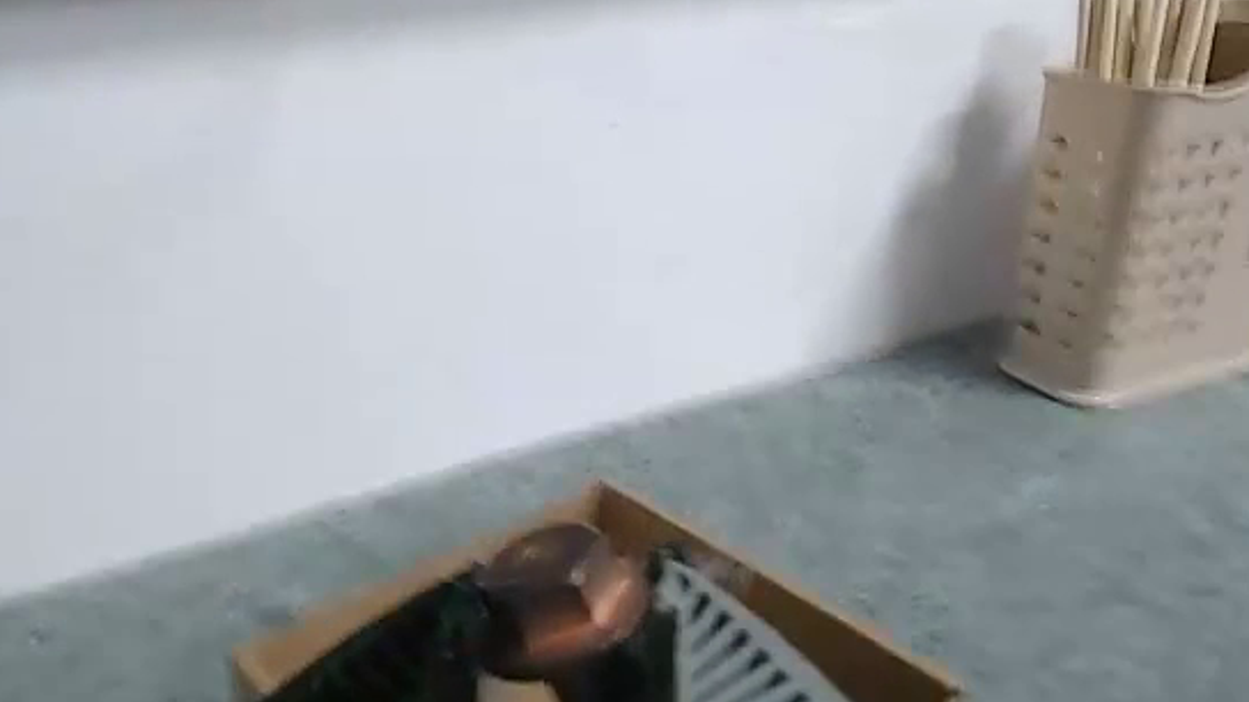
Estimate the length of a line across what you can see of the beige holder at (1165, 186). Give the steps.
True size ~ 16.5 cm
Opposite edges: (1139, 86), (1139, 400)
Size in pixels = 400 - 86 = 314 px
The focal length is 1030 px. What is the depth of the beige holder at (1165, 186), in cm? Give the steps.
Depth = focal length * true size / size in pixels = 1030 * 16.5 / 314 = 54.1 cm
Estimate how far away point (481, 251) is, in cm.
47.5
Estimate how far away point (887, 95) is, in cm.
55.6
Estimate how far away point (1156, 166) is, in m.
0.498
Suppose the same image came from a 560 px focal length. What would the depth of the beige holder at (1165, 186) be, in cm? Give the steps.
Depth = focal length * true size / size in pixels = 560 * 16.5 / 314 = 29.4 cm
